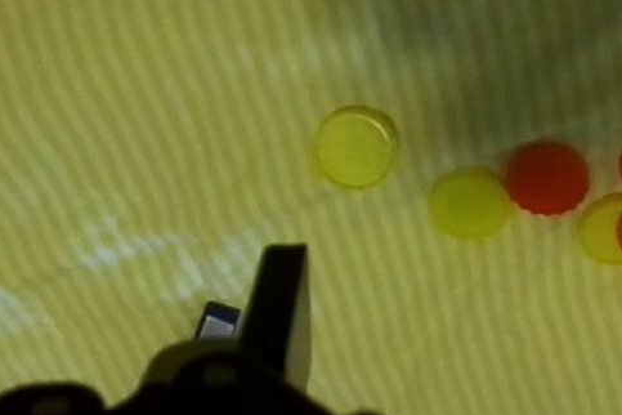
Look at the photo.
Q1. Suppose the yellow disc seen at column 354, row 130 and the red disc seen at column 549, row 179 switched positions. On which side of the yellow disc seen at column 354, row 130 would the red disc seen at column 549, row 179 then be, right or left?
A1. left

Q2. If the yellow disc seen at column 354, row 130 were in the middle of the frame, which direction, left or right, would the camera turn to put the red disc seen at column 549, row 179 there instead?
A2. right

